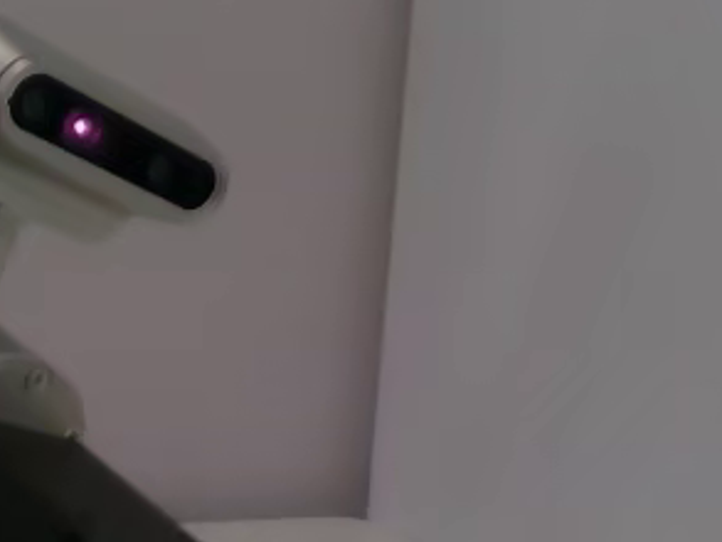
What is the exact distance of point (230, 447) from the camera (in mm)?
881

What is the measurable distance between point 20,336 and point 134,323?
0.209ft

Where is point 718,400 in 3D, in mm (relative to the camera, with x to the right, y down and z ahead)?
(163, 59, 687)

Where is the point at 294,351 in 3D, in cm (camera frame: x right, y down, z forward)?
(-4.0, 4.8, 89.4)

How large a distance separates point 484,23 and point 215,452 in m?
0.293

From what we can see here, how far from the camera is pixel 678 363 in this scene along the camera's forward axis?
0.707m

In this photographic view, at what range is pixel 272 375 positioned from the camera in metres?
0.889

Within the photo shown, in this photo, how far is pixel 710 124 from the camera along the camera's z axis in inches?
27.37

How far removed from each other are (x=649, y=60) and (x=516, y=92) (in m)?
0.105

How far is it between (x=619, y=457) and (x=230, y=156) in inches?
11.18

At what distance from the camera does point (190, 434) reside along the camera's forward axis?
0.868 meters

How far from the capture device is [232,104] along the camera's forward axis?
85.8 centimetres

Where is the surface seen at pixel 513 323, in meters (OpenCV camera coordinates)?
(0.083, 0.029, 0.812)

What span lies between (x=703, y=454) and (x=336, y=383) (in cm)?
27.7

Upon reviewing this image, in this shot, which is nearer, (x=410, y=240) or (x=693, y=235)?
(x=693, y=235)

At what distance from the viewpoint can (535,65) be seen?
0.806 m

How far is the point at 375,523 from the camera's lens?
918 millimetres

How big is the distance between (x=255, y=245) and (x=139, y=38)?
139 mm

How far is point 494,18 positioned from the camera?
2.754 feet
